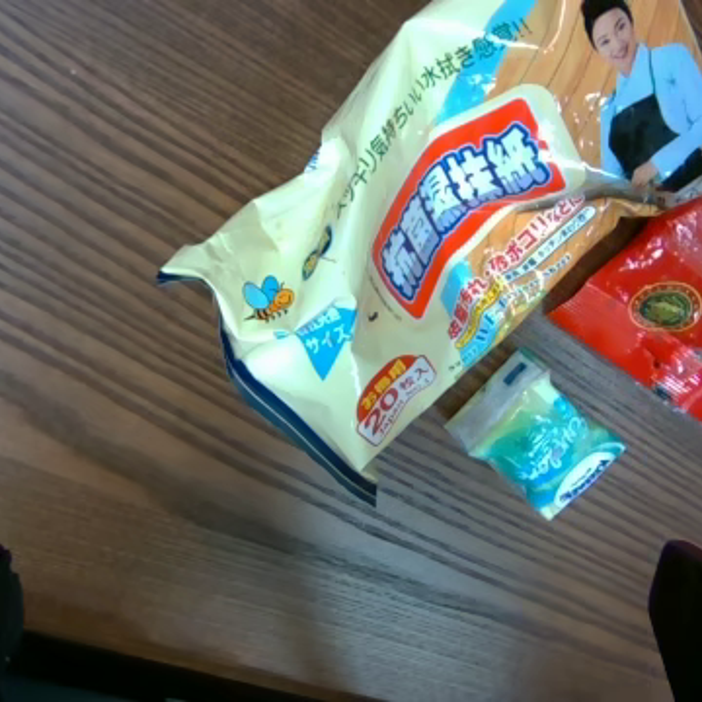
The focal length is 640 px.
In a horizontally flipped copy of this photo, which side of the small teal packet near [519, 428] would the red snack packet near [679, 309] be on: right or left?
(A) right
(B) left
B
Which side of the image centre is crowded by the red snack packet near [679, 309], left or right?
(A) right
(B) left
A
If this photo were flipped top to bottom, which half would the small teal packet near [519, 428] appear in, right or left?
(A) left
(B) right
B
